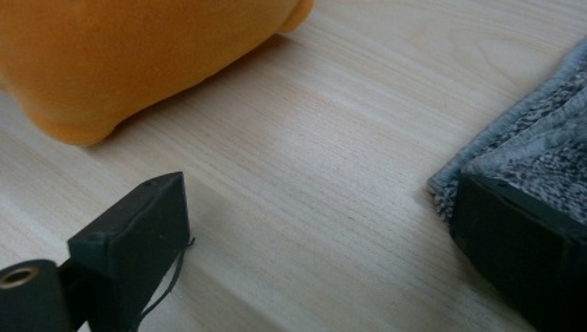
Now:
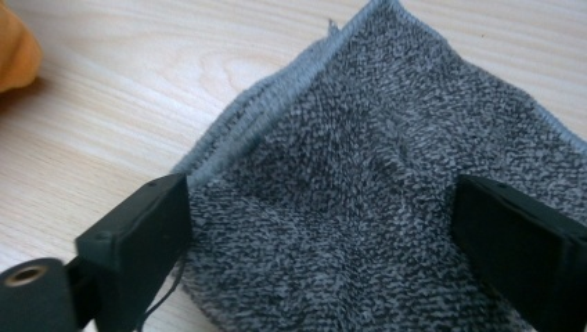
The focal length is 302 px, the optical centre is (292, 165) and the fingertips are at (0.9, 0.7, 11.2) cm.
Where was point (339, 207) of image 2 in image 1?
out of view
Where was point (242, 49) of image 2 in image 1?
[494, 30]
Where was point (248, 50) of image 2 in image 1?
[501, 32]
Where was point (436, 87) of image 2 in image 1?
out of view
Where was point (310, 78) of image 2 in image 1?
out of view
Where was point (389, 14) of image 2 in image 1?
out of view
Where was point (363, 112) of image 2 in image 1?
out of view
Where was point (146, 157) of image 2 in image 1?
[410, 121]
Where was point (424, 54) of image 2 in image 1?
out of view
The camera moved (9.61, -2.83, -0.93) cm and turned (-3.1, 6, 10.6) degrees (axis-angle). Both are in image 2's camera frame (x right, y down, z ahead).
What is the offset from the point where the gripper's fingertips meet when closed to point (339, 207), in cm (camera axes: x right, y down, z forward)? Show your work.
Same point in image 1: out of view, so can't triangulate
Depth ≈ 9.6 cm
Right of the camera = (x − centre x) × depth / focal length = (339 − 292) × 9.6 / 302 = 1.5 cm
Down from the camera = (y − centre y) × depth / focal length = (207 − 165) × 9.6 / 302 = 1.3 cm
From the fingertips = (right, down, depth) − fingertips = (1.5, 1.3, 9.6) − (0.9, 0.7, 11.2) = (0.6, 0.6, -1.6) cm
Would the fingertips close on that exact spot? yes
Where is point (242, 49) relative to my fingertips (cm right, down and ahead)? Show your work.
Same point in image 1: (494, 30)
Lens distortion: small
Corrected for the turn = (494, 30) rotated by (3.1, -6, -10.6) degrees = (428, -13)
Disparity in x = 428 − 242 = 186 px
Pixels from centre = 428 − 292 = 136 px
Depth = (focal length × move right − pixels from centre × move ahead) / disparity = (302 × 9.61 − 136 × (-0.93)) / 186 = (2902.22 − (-126.48)) / 186 = 3028.7 / 186 = 16.3 cm
Right of the camera = (x − centre x) × depth / focal length = (242 − 292) × 16.3 / 302 = -2.7 cm
Down from the camera = (y − centre y) × depth / focal length = (49 − 165) × 16.3 / 302 = -6.3 cm
From the fingertips = (right, down, depth) − fingertips = (-2.7, -6.3, 16.3) − (0.9, 0.7, 11.2) = (-3.6, -7.0, 5.1) cm
Would the fingertips close on that exact spot? no
